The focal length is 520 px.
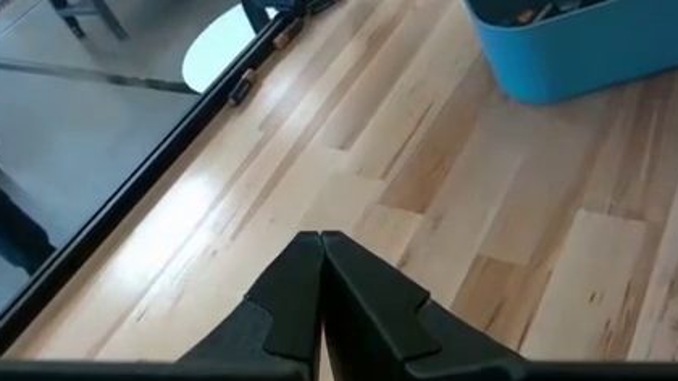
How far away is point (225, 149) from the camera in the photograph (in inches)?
19.79

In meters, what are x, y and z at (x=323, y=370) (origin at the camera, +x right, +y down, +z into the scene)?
(-0.010, 0.107, 0.317)

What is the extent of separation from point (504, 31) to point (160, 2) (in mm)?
3631

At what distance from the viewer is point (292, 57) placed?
1.886 ft

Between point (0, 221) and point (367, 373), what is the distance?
1634 millimetres

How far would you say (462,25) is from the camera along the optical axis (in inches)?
19.95

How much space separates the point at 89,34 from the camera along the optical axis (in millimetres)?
3572

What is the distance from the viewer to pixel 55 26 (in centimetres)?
396.5

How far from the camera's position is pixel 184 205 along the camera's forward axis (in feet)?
1.524

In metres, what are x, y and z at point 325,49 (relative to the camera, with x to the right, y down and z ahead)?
(-0.016, -0.154, 0.565)

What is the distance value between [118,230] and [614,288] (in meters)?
0.393

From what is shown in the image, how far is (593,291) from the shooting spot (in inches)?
11.72

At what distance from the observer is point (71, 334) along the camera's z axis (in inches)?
15.88

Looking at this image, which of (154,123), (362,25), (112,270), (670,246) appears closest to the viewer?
(670,246)

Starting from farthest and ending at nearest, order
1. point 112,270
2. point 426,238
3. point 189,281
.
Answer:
point 112,270, point 189,281, point 426,238

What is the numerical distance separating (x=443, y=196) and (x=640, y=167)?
0.387 ft

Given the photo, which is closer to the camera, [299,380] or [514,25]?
[299,380]

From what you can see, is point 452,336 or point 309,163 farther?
point 309,163

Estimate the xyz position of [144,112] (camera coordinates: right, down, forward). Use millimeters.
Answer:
(-973, -390, 2507)

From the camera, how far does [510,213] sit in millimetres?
348

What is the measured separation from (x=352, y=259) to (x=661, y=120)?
0.339 m

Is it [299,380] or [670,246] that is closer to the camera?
[299,380]

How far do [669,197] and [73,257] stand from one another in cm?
45.3
